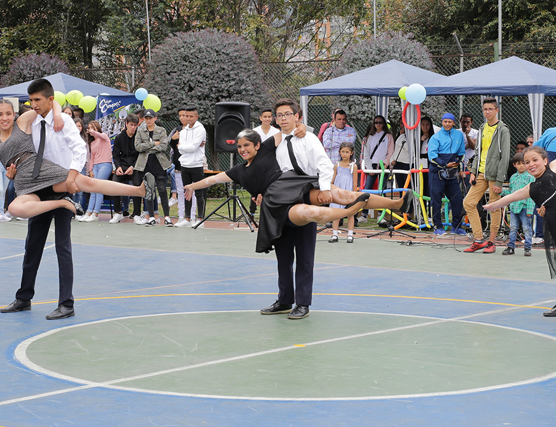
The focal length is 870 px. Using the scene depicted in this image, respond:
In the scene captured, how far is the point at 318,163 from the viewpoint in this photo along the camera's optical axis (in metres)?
7.86

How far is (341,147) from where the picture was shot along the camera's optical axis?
45.3 feet

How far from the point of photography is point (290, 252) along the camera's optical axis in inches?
318

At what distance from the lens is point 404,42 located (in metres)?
18.4

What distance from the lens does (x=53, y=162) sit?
785cm

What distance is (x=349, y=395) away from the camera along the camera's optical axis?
5300mm

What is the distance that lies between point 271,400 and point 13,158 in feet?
12.8

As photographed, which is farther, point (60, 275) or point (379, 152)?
point (379, 152)

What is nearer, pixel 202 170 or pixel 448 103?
pixel 202 170

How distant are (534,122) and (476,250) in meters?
2.39

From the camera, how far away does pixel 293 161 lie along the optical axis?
788cm

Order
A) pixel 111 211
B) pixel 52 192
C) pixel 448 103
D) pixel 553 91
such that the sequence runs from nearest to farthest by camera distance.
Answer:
pixel 52 192, pixel 553 91, pixel 111 211, pixel 448 103

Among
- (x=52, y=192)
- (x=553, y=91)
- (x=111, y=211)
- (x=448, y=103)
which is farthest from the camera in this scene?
(x=448, y=103)

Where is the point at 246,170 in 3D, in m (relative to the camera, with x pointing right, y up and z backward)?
(-0.29, 0.40, -8.02)

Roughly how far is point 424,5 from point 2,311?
25308 millimetres

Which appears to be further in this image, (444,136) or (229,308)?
(444,136)

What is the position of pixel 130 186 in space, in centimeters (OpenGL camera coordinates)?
(-137, 25, -813)

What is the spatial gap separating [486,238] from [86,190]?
7414mm

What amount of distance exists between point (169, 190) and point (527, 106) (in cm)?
896

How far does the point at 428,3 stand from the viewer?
3058cm

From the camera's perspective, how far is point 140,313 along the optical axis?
8.05 meters

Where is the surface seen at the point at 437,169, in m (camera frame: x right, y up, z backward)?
(2.52, 0.70, -13.67)

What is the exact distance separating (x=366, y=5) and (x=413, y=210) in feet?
63.3
